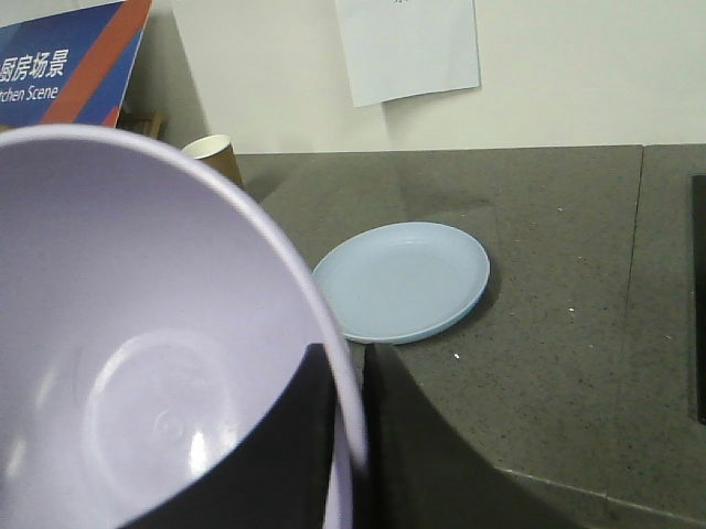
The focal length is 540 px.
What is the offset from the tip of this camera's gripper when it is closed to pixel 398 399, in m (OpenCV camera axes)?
(0.007, -0.005, -0.031)

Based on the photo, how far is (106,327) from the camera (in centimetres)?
16.0

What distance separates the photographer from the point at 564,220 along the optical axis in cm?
72.4

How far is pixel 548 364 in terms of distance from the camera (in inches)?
20.93

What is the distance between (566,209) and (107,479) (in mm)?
701

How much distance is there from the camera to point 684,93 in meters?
0.779

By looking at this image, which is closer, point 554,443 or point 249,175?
point 554,443

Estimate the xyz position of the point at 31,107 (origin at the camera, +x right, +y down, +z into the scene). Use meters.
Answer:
(-0.666, -0.291, 1.133)

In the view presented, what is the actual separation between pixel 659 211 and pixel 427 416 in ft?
2.356

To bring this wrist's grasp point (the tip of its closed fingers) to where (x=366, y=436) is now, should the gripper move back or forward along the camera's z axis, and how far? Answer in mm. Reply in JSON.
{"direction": "back", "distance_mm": 28}

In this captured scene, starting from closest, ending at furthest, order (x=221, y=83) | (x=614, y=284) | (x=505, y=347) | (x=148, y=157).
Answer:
(x=148, y=157), (x=505, y=347), (x=614, y=284), (x=221, y=83)

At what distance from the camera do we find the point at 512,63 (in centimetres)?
85.6

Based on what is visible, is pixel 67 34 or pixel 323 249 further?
pixel 67 34

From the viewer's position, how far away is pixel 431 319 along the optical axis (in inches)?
24.18

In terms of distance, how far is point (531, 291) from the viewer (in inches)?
24.55

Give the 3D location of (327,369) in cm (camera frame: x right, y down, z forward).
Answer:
(-0.5, 2.3, 10.0)

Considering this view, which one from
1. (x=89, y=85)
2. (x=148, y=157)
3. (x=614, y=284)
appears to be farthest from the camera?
(x=89, y=85)

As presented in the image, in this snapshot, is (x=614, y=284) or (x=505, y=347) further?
(x=614, y=284)

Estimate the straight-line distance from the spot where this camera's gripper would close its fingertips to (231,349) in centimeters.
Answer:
4.9

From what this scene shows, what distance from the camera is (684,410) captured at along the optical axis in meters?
0.458

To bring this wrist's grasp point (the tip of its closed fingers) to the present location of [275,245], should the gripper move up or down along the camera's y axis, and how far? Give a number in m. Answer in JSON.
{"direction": "up", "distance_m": 0.030}

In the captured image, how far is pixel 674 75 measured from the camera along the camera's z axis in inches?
30.38

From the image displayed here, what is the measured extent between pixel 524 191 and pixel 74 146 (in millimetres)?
762

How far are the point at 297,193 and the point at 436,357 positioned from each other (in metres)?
0.501

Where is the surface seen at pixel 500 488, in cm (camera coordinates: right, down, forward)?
(1.8, 2.9, 6.6)

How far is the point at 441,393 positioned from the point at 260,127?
787 mm

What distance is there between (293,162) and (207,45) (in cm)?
28.4
